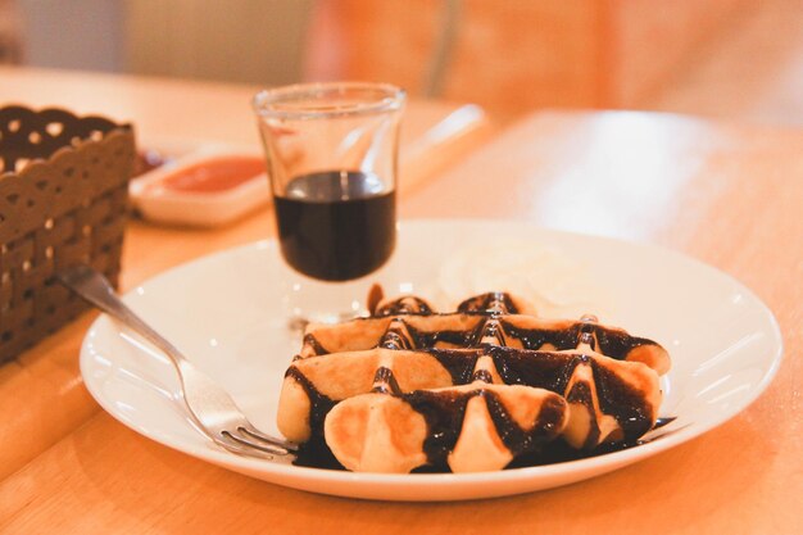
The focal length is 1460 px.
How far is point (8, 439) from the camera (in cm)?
45.6
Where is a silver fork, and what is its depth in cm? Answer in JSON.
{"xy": [190, 376], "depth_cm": 47.2}
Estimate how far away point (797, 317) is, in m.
0.518
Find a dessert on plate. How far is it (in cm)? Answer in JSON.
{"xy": [466, 385], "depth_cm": 42.4}
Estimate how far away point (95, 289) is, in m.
0.518
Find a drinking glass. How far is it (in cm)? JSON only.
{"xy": [332, 190], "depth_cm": 55.1}
